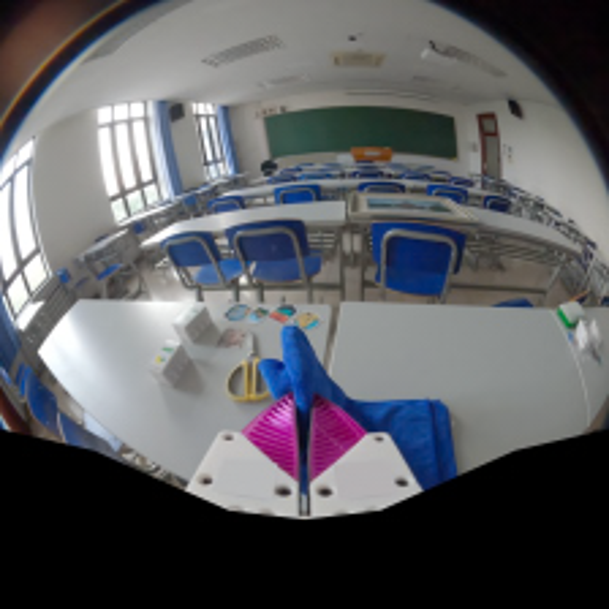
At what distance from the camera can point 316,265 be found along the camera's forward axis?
49.95 inches

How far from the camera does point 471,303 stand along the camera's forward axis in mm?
1526

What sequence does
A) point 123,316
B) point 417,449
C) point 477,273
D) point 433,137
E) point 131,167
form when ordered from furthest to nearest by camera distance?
point 433,137 > point 131,167 > point 477,273 > point 123,316 > point 417,449

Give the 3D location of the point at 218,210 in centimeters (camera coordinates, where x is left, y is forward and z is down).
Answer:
(73.7, 183.9, -79.6)

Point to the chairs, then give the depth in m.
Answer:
(267, 254), 1.090 m

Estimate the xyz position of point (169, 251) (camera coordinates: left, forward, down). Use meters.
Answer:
(0.744, 1.139, -0.287)

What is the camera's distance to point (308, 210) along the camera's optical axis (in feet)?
3.76

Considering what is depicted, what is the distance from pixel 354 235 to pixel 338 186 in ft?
2.69

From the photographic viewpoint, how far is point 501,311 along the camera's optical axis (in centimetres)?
39.6

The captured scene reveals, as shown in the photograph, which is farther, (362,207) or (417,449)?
(362,207)

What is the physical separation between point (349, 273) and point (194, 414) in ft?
6.12

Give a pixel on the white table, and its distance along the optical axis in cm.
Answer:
(137, 368), 39.8 cm

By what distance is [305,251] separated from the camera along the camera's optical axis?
105.4 cm

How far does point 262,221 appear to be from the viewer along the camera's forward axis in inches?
37.93

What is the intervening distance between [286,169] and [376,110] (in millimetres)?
3934

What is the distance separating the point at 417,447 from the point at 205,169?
6.48 meters

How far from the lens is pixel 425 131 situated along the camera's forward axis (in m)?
4.68

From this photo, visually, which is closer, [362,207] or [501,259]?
[362,207]

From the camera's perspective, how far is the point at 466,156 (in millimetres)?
4822
